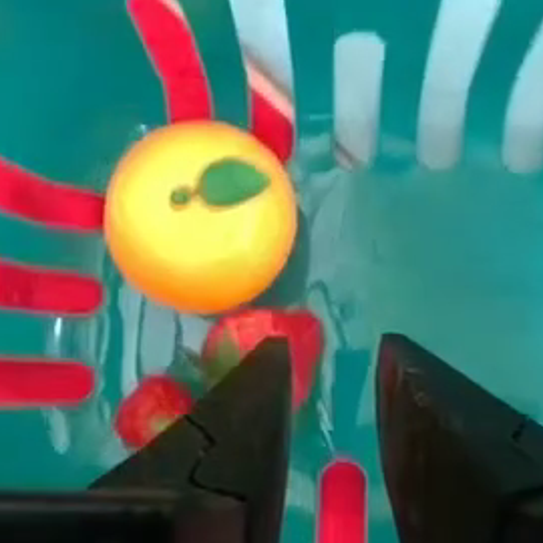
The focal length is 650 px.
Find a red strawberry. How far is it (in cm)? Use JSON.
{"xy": [153, 407], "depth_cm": 18.5}
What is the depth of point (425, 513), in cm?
7.8
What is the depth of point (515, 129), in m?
0.199
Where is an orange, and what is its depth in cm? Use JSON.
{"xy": [202, 208], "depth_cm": 16.0}
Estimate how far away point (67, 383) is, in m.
0.196
